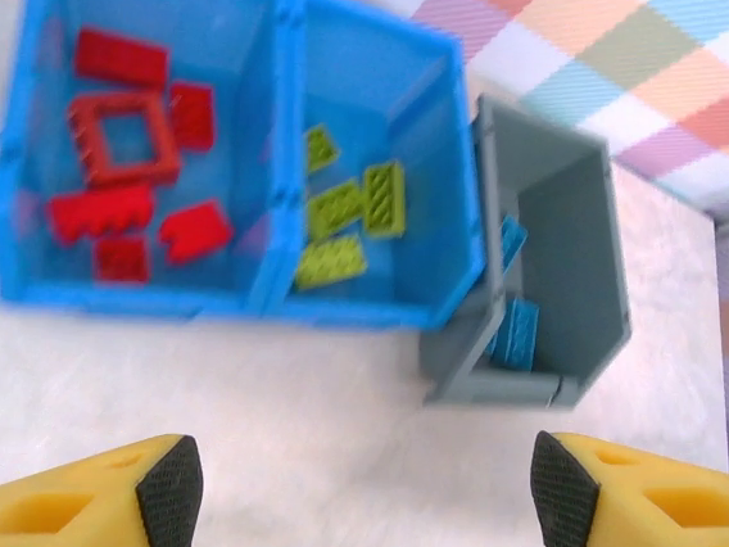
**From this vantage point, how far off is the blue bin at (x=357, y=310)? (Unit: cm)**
Approximately 37.8 cm.

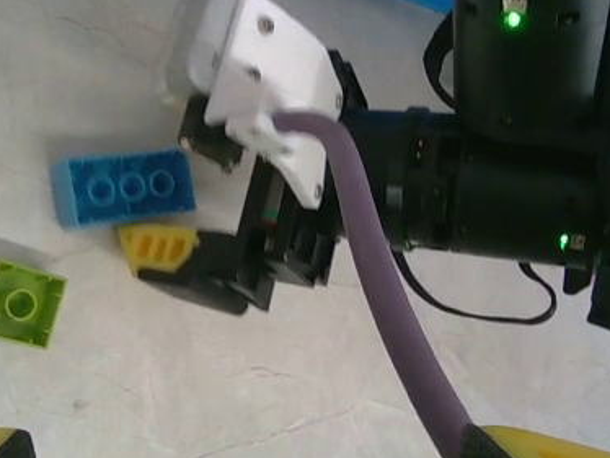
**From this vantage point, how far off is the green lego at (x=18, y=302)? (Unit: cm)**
Approximately 26.0 cm.

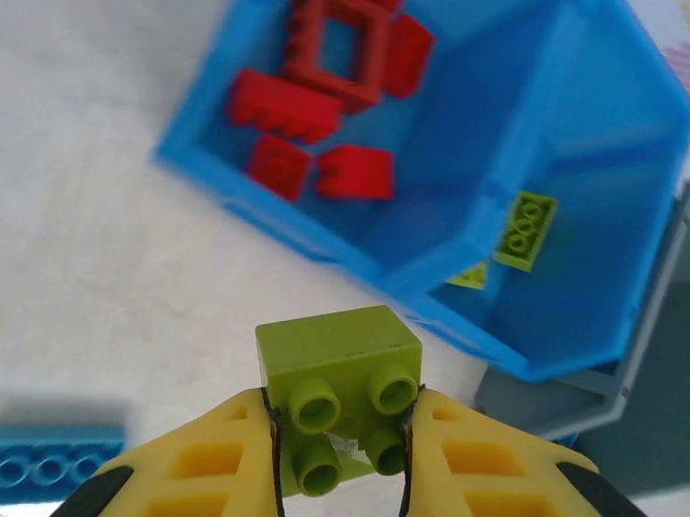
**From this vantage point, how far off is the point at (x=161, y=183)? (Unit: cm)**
Approximately 25.0 cm.

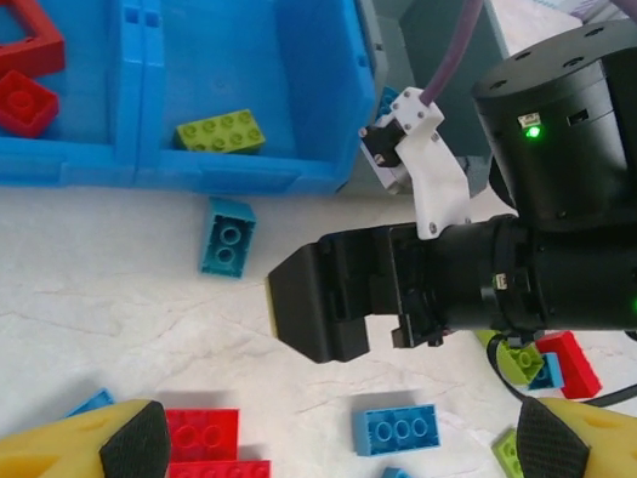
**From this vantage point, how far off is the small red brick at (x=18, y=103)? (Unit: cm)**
Approximately 32.4 cm.

